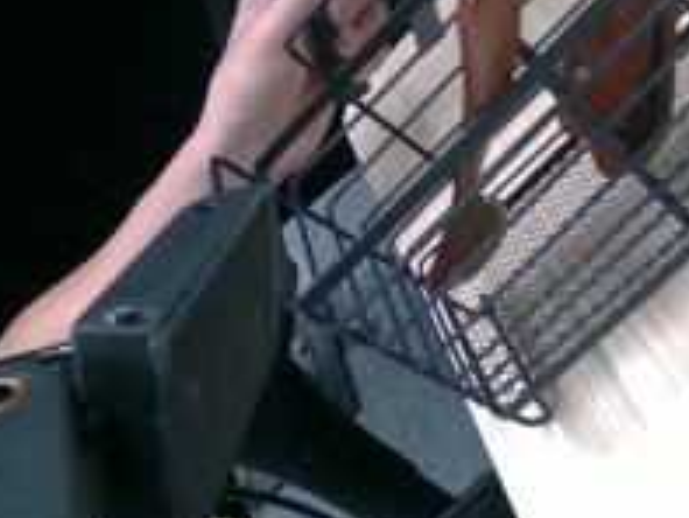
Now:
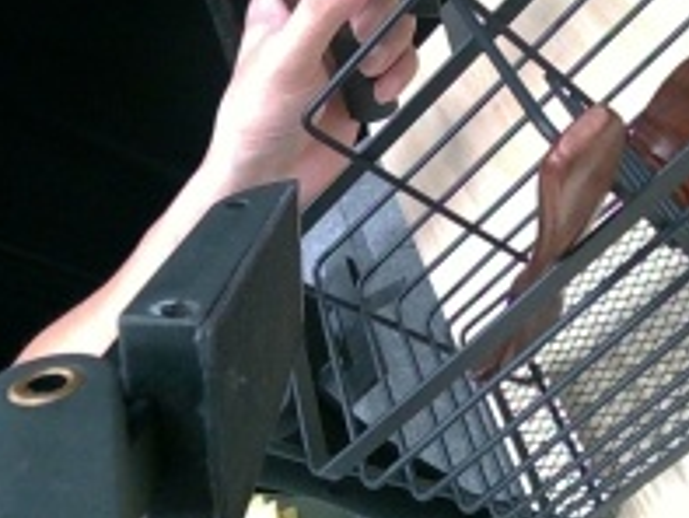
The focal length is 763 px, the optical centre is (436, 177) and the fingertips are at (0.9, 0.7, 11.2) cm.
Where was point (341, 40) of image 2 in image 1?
[318, 18]
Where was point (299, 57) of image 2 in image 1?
[283, 28]
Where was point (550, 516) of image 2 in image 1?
[493, 401]
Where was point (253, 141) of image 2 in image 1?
[242, 105]
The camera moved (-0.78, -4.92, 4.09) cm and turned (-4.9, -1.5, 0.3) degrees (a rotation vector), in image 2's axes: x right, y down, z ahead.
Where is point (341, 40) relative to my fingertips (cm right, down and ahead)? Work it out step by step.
Match in image 1: (318, 18)
Lens distortion: small
With the camera's turn undone = (318, 18) rotated by (4.9, 1.5, -0.3) degrees = (335, -50)
Shift in y = -50 - 40 = -90 px
Pixels from centre = -50 - 177 = -227 px
Depth = (focal length × move down - pixels from centre × move ahead) / shift = (763 × (-4.92) - (-227) × 4.09) / (-90) = (-3753.96 - (-928.43)) / (-90) = -2825.53 / (-90) = 31.4 cm
Right of the camera = (x - centre x) × depth / focal length = (341 - 436) × 31.4 / 763 = -3.9 cm
Down from the camera = (y - centre y) × depth / focal length = (40 - 177) × 31.4 / 763 = -5.6 cm
From the fingertips = (right, down, depth) - fingertips = (-3.9, -5.6, 31.4) - (0.9, 0.7, 11.2) = (-4.8, -6.3, 20.2) cm
Between the fingers? no
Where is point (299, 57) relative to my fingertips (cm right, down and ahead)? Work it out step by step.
Match in image 1: (283, 28)
Lens distortion: small
With the camera's turn undone = (283, 28) rotated by (4.9, 1.5, -0.3) degrees = (300, -39)
Shift in y = -39 - 57 = -96 px
Pixels from centre = -39 - 177 = -216 px
Depth = (focal length × move down - pixels from centre × move ahead) / shift = (763 × (-4.92) - (-216) × 4.09) / (-96) = (-3753.96 - (-883.44)) / (-96) = -2870.52 / (-96) = 29.9 cm
Right of the camera = (x - centre x) × depth / focal length = (299 - 436) × 29.9 / 763 = -5.4 cm
Down from the camera = (y - centre y) × depth / focal length = (57 - 177) × 29.9 / 763 = -4.7 cm
From the fingertips = (right, down, depth) - fingertips = (-5.4, -4.7, 29.9) - (0.9, 0.7, 11.2) = (-6.3, -5.4, 18.7) cm
Between the fingers? no
